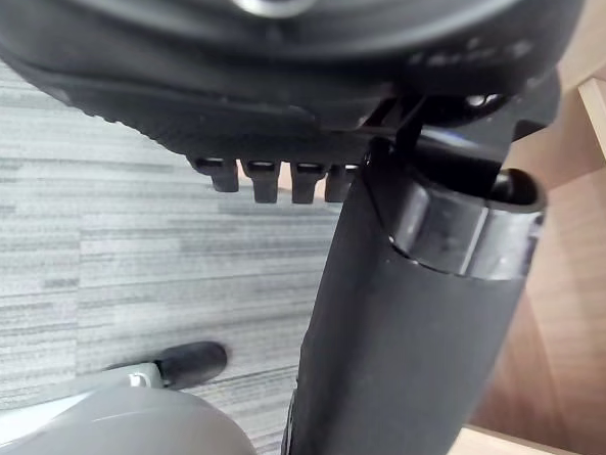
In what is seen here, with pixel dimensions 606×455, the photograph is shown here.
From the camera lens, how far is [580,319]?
2.041 ft

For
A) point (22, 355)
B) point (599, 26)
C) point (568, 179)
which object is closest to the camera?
point (599, 26)

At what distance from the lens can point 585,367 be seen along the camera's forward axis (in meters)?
0.608

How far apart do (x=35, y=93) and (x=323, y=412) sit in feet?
2.599

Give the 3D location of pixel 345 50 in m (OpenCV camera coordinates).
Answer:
(0.005, -0.022, 0.039)

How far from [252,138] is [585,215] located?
0.819 m

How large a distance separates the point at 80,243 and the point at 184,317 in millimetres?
215

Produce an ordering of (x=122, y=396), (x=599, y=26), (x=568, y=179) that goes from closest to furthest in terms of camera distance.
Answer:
(x=122, y=396)
(x=599, y=26)
(x=568, y=179)

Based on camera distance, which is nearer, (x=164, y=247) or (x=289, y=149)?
(x=289, y=149)

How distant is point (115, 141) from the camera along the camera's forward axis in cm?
61.1

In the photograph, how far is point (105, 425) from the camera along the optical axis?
0.213ft

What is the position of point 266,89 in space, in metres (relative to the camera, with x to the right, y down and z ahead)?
(-0.005, -0.020, 0.045)

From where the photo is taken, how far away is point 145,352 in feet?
1.668

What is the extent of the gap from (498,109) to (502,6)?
0.021m

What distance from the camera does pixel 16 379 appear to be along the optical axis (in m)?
0.446

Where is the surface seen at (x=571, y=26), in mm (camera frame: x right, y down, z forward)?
(37, -28, 43)

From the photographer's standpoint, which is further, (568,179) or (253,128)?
(568,179)

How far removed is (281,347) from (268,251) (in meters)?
0.194

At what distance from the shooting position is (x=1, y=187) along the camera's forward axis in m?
0.524

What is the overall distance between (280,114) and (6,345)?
63.1 cm

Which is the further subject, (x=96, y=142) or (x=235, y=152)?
(x=96, y=142)

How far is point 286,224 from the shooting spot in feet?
2.187

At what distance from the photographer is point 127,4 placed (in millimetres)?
35
